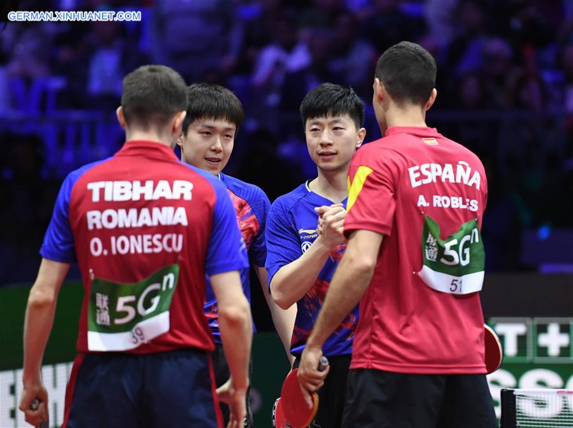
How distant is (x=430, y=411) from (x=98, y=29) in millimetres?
12215

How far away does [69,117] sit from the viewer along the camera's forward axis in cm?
1653

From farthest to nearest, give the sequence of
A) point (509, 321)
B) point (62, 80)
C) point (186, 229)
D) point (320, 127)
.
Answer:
point (62, 80) > point (509, 321) > point (320, 127) > point (186, 229)

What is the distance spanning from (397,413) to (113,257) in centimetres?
124

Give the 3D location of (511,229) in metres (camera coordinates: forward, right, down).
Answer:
(16.56, 2.12, 0.14)

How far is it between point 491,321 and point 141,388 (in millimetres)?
8601

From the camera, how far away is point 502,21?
18.3 m

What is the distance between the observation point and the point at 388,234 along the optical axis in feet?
21.3

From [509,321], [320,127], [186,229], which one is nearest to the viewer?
[186,229]

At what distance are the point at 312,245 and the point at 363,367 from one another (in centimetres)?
108

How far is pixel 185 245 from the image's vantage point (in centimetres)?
605

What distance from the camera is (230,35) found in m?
18.2

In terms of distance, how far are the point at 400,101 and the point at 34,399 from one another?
1912mm

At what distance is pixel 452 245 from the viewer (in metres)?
6.62

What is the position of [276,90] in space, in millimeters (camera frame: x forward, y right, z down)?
(17797, -100, -1250)

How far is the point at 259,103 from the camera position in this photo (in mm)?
17641

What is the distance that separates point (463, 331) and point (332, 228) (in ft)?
2.76

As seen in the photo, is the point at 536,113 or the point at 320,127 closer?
the point at 320,127

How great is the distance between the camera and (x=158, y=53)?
58.2ft

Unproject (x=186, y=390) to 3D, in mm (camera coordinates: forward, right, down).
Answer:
(6012, -341, 603)

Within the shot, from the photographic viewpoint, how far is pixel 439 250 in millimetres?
6582

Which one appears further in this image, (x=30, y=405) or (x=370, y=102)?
(x=370, y=102)

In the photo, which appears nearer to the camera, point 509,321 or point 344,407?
point 344,407
